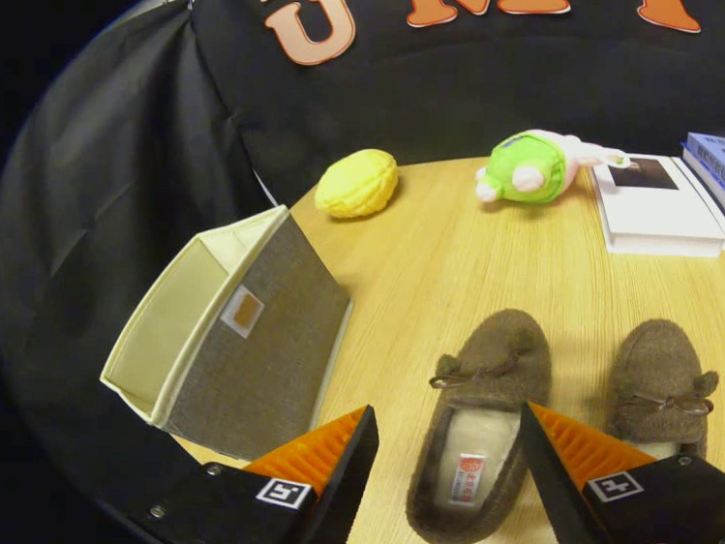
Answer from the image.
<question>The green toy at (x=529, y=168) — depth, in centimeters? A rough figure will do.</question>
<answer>34 centimeters</answer>
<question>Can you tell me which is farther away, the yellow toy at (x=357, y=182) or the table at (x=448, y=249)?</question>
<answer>the yellow toy</answer>
